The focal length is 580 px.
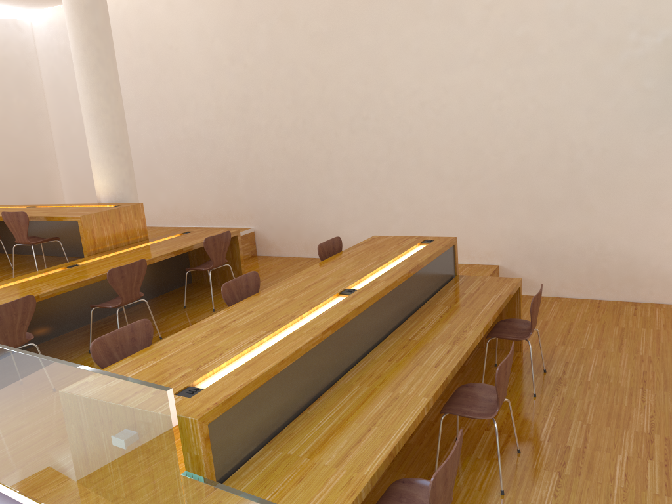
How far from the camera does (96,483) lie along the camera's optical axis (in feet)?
7.82

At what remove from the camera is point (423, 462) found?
10.8ft

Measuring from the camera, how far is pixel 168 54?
7594mm

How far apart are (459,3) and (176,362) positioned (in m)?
4.69

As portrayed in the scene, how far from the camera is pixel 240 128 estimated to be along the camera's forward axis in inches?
288

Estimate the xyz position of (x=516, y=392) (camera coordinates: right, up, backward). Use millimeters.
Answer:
(1248, -971, -4033)

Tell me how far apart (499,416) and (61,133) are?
7.94 meters

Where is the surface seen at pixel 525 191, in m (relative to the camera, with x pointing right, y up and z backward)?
(1.90, 0.61, -5.85)

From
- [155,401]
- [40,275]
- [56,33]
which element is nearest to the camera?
[155,401]

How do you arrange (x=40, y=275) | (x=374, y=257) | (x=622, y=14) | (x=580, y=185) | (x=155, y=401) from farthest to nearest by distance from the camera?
(x=580, y=185)
(x=622, y=14)
(x=40, y=275)
(x=374, y=257)
(x=155, y=401)

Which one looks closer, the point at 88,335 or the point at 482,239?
the point at 88,335

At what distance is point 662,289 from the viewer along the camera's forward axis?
5462mm

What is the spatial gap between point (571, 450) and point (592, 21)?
386 centimetres

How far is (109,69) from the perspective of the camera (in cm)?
606

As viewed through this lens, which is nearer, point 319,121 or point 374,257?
point 374,257

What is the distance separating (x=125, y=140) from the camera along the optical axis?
627cm

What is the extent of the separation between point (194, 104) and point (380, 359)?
213 inches

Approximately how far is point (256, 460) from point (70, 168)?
313 inches

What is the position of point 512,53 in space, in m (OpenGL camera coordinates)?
(1.70, 1.91, -5.61)

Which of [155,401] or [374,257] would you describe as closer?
[155,401]

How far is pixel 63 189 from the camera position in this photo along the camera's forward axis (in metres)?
9.21

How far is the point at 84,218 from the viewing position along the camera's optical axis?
5.35 metres

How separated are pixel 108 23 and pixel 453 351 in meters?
5.04
